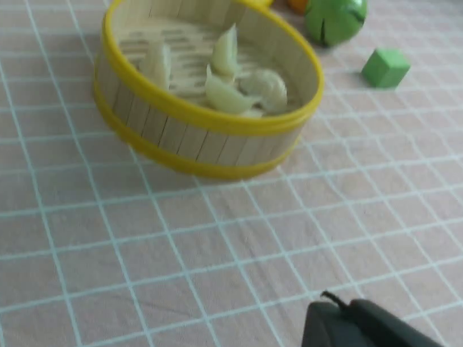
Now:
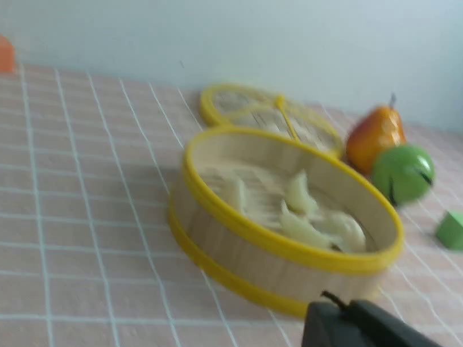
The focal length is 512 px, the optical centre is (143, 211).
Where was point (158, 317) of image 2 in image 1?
[87, 201]
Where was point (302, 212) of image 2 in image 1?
[227, 74]
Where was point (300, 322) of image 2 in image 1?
[221, 186]
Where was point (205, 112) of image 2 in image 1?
out of view
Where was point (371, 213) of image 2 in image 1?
[294, 67]
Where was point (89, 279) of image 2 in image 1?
[15, 171]
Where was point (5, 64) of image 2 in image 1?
out of view
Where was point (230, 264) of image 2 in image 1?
[154, 139]
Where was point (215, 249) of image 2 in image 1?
[139, 125]
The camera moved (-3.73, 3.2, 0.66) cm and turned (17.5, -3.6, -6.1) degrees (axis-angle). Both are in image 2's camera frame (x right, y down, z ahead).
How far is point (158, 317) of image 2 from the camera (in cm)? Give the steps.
Match in image 1: (87, 201)
Lens distortion: small
Corrected for the turn = (87, 201) rotated by (-17.5, 3.6, 6.1) degrees = (111, 356)
Disparity in x = 111 − 158 = -47 px
Pixels from centre = 111 − 143 = -32 px
Depth = (focal length × move right − pixels from centre × move ahead) ÷ disparity = (512 × (-3.73) − (-32) × 0.66) ÷ (-47) = (-1909.76 − (-21.12)) ÷ (-47) = -1888.64 ÷ (-47) = 40.2 cm
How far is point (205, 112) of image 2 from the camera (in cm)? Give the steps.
Match in image 1: out of view, so can't triangulate
Estimated depth ≈ 72.8 cm
